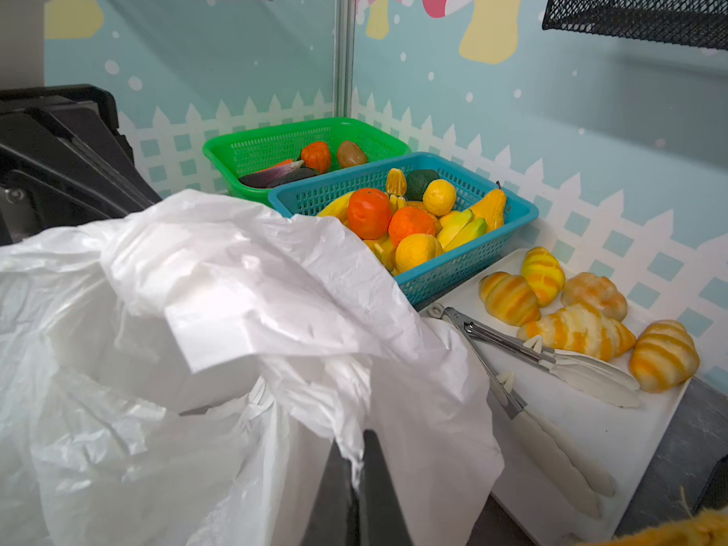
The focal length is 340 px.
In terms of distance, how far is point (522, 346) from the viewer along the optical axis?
41.7cm

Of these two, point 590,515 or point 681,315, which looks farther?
point 681,315

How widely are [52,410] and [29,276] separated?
0.042 meters

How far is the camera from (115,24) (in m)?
0.524

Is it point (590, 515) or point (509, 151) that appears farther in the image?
point (509, 151)

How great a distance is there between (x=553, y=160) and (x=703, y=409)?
35.4cm

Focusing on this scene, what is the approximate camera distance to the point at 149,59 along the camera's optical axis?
57.3cm

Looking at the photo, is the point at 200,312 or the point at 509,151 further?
the point at 509,151

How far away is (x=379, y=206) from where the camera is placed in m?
0.516

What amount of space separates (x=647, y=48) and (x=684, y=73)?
5.1 centimetres

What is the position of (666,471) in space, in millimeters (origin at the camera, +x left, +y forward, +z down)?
(-306, 353, 188)

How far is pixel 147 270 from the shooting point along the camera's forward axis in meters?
0.088

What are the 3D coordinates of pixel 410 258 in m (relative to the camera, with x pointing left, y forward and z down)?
(-0.061, 0.448, -0.019)

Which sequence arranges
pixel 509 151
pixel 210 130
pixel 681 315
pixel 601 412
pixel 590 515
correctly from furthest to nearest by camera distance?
pixel 210 130, pixel 509 151, pixel 681 315, pixel 601 412, pixel 590 515

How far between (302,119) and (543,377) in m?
0.720

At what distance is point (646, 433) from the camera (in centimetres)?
37.3

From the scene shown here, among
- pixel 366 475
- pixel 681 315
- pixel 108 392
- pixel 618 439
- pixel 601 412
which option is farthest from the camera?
pixel 681 315

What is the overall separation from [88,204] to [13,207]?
33 millimetres

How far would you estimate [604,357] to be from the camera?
0.423 m

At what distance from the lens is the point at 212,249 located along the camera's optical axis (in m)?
0.090

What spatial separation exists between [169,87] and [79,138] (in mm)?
600

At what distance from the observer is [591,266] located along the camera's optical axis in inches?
21.35

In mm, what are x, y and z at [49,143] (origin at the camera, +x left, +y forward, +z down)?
(121, 127, -47)
